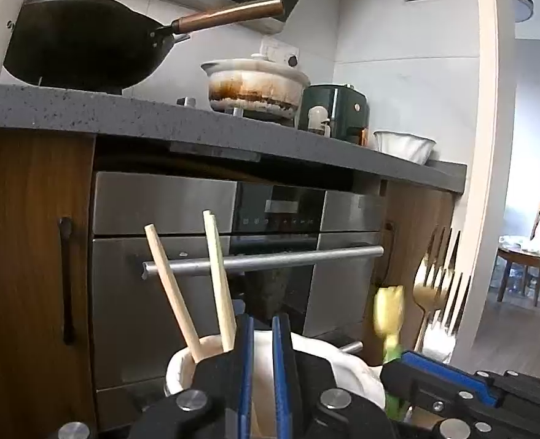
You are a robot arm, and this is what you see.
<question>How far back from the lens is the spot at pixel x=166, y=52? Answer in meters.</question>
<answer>Its depth is about 0.627 m.</answer>
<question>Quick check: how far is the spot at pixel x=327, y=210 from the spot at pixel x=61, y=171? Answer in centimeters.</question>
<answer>roughly 45.0 cm</answer>
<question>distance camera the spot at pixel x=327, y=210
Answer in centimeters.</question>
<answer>66.8 cm, roughly.</answer>
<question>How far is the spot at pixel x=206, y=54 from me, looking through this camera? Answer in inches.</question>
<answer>About 41.9 in.</answer>
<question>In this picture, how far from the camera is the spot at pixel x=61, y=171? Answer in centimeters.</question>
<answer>It's about 36.2 cm away.</answer>
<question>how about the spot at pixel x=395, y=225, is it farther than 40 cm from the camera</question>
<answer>Yes</answer>
